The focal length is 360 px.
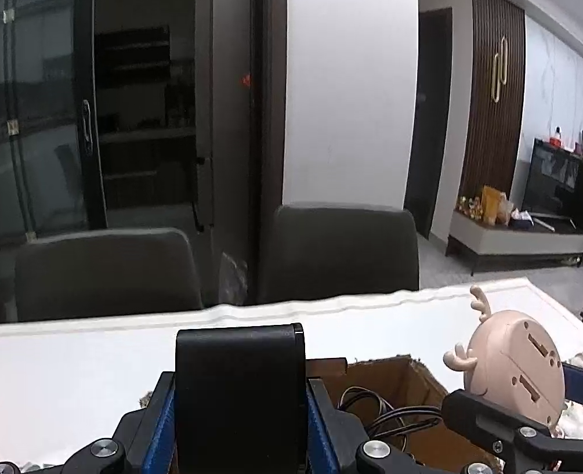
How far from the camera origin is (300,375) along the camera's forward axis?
10.3 centimetres

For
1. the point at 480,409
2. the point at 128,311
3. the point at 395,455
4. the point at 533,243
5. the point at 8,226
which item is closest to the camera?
the point at 395,455

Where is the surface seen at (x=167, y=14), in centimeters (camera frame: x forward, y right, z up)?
(254.7, -96.6, 199.1)

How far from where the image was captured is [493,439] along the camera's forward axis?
9.9 cm

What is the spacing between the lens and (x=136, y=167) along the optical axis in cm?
297.9

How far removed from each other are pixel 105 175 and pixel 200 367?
3.315 metres

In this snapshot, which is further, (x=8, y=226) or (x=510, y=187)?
(x=510, y=187)

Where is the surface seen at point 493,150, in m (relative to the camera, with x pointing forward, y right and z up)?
(2.599, 1.708, 0.776)

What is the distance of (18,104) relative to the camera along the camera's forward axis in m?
1.057

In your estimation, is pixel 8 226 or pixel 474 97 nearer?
pixel 8 226

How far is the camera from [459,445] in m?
0.221

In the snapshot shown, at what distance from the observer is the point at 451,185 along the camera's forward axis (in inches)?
108.60

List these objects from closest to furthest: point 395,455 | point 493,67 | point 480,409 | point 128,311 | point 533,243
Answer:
point 395,455 < point 480,409 < point 128,311 < point 493,67 < point 533,243

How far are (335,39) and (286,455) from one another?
145.3 centimetres

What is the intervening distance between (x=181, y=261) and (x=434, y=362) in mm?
471

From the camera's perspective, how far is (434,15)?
2563 millimetres

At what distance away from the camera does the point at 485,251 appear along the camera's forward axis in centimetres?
240.9

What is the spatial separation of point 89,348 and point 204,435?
48.0 cm

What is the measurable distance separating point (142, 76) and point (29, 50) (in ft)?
6.259

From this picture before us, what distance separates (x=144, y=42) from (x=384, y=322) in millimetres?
3107

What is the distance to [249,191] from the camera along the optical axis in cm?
162.0

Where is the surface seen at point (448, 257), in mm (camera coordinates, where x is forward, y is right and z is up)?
(2778, 1317, -132)

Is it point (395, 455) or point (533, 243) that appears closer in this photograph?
point (395, 455)
